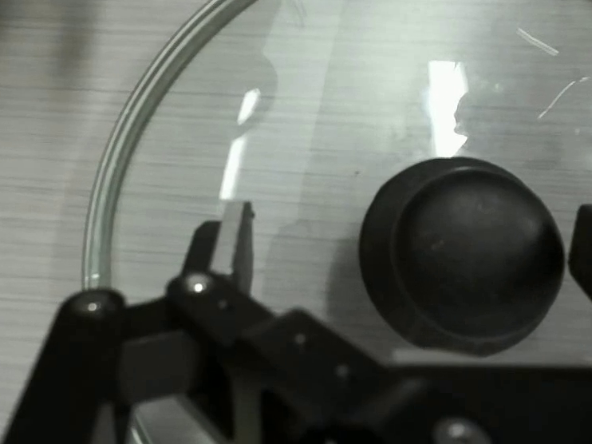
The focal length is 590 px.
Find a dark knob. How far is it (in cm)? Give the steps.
Position in the image: (460, 239)
Opposite edges: (360, 239), (563, 269)
Size in the image = √((563 - 360)² + (269 - 239)²) = 205 px
Real size ≈ 5.9 cm
Depth = focal length · real size / size in the image = 590 · 5.9 / 205 = 17.0 cm
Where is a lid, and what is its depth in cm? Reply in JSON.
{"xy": [428, 41], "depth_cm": 23.2}
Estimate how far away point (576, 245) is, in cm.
15.9
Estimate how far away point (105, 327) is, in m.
0.101
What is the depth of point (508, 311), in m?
0.165
